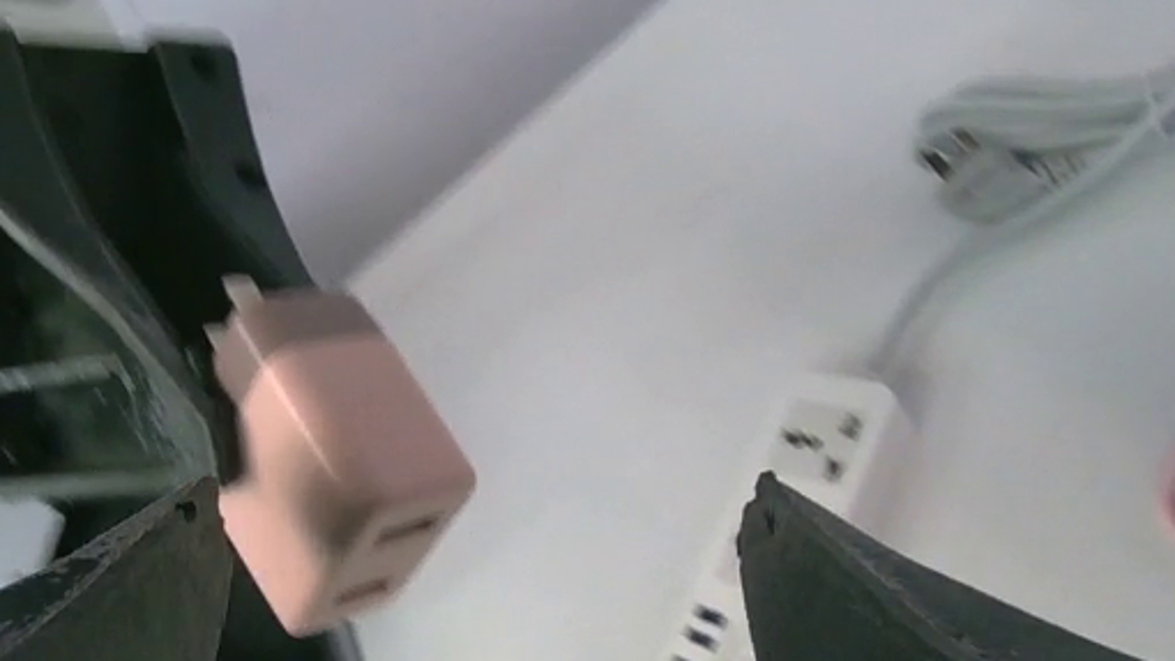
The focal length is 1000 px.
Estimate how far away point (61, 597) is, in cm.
9.7
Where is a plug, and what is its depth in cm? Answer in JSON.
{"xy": [342, 454], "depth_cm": 15.1}
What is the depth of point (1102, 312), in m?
0.39
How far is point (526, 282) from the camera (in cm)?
59.9
